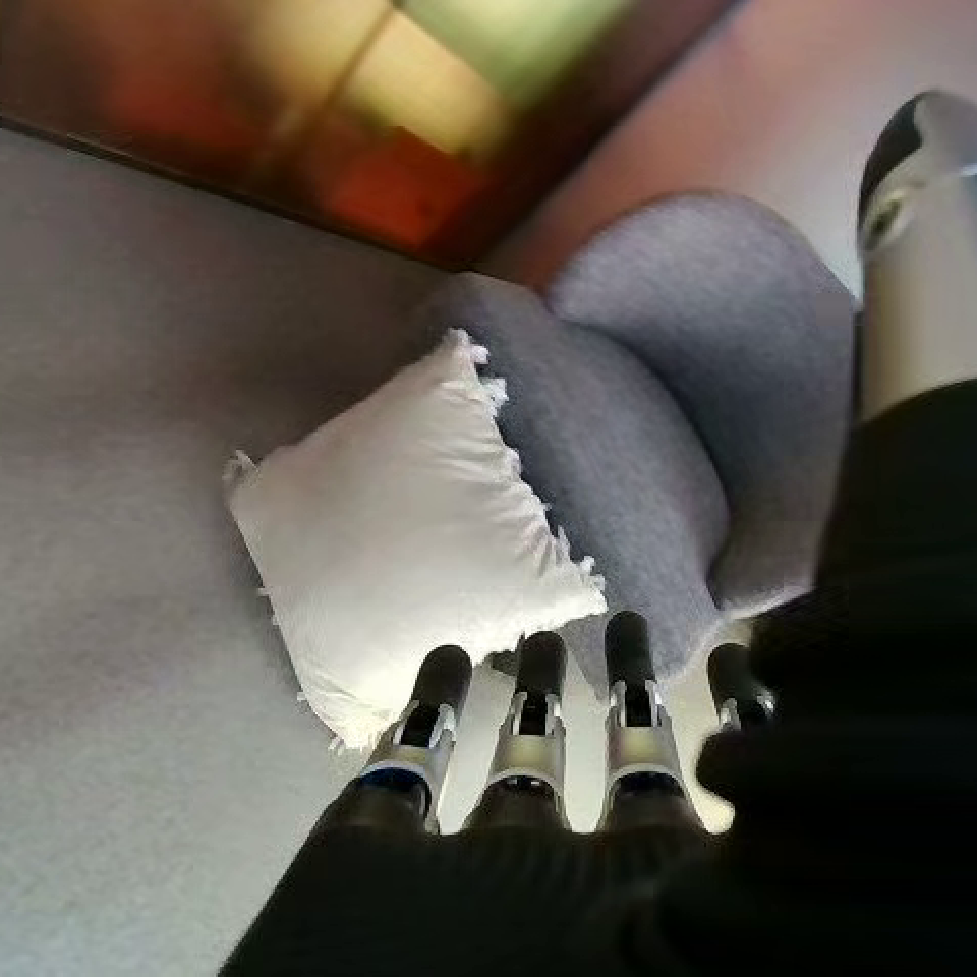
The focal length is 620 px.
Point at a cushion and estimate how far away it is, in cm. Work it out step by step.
Pixel: (399, 540)
Edges: (274, 613), (519, 475)
Span in pixels = √((519 − 274)² + (613 − 475)²) = 281 px
Real span ≈ 32.5 cm
Depth = focal length × real span / span in pixels = 620 × 32.5 / 281 = 71.7 cm
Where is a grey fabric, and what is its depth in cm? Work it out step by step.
Pixel: (613, 456)
Edges: (497, 281), (717, 624)
Span in pixels = √((717 − 497)² + (624 − 281)²) = 407 px
Real span ≈ 56.8 cm
Depth = focal length × real span / span in pixels = 620 × 56.8 / 407 = 86.5 cm
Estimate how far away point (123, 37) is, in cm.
82.1
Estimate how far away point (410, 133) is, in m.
1.184
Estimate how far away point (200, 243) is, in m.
0.978
